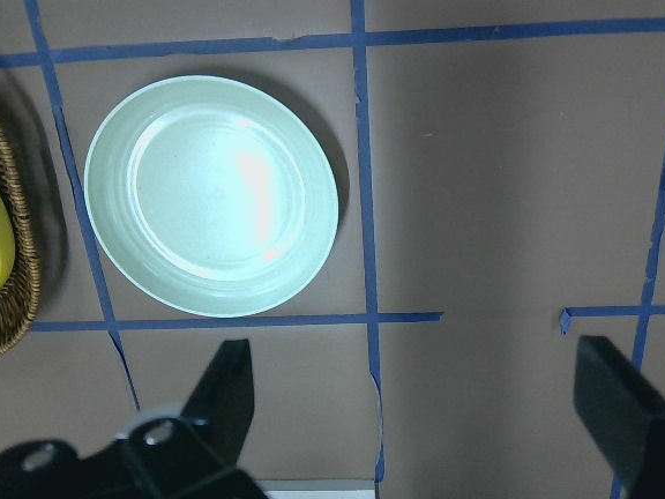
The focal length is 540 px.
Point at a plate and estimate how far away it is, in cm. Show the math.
Position in the image: (211, 192)
Endpoints: (119, 105), (302, 288)
Size in the image = √((302 − 119)² + (288 − 105)²) = 259 px
Real size ≈ 19.4 cm
Distance from the camera = focal length × real size ÷ size in the image = 540 × 19.4 ÷ 259 = 40.4 cm
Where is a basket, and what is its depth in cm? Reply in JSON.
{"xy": [16, 299], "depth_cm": 45.8}
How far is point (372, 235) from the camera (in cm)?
44.9
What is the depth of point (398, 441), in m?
0.529
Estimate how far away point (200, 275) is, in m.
0.456
